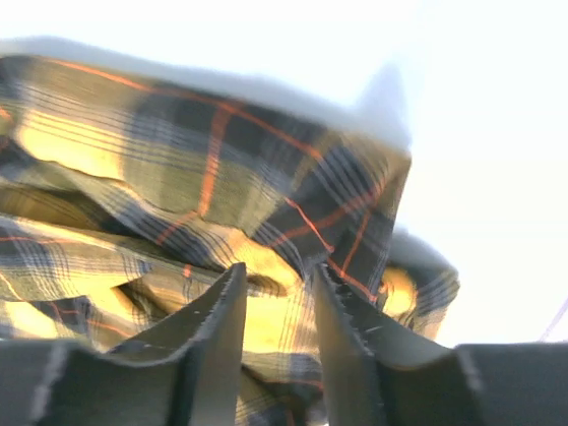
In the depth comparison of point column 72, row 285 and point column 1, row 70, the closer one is point column 1, row 70.
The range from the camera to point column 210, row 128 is 17.4 centimetres.
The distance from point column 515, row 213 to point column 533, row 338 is 9.7 centimetres.
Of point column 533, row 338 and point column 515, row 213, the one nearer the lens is point column 515, row 213.
